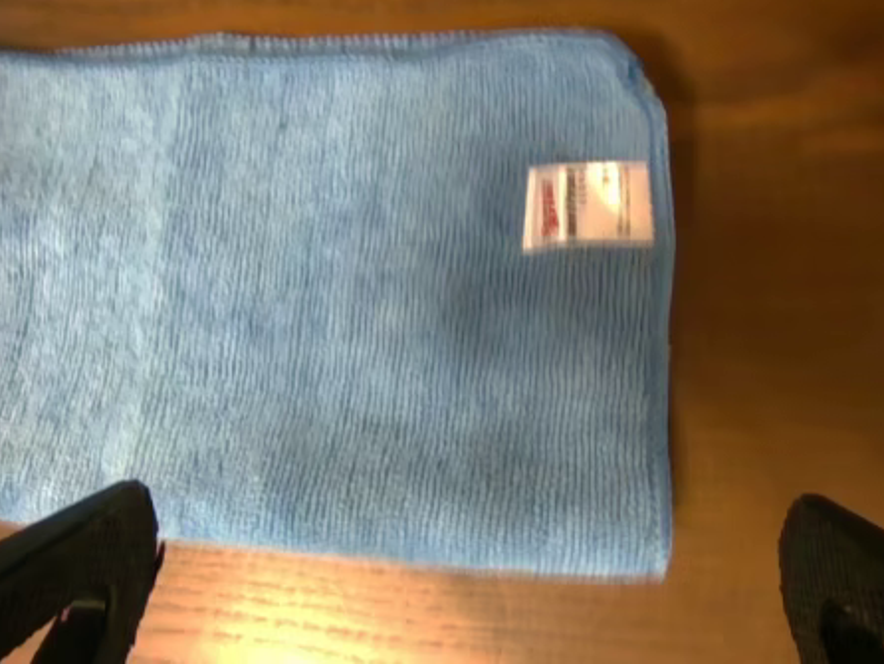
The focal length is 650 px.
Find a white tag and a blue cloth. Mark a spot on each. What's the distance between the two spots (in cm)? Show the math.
White tag: at (585, 197), depth ≈ 16.5 cm
Blue cloth: at (195, 290), depth ≈ 18.2 cm
Difference across the image ≈ 11.0 cm
Depth difference = 18.2 − 16.5 = 1.7 cm
Distance = √(difference across the image² + depth difference²) = √(11.0² + 1.7²) = 11.1 cm
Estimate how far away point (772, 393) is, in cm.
16.8
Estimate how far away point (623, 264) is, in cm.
16.5
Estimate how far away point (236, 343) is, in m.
0.179
